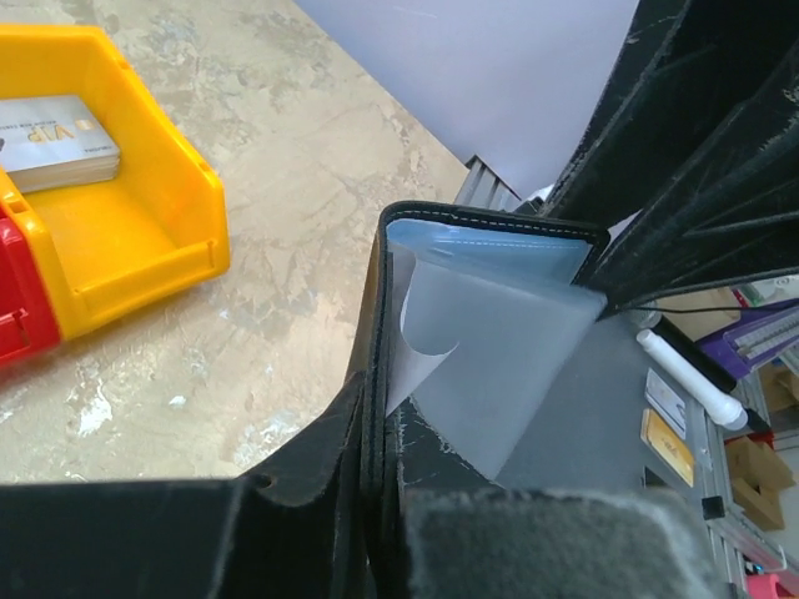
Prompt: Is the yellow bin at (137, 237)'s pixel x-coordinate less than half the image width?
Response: yes

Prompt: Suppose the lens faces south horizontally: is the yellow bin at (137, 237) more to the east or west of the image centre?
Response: east

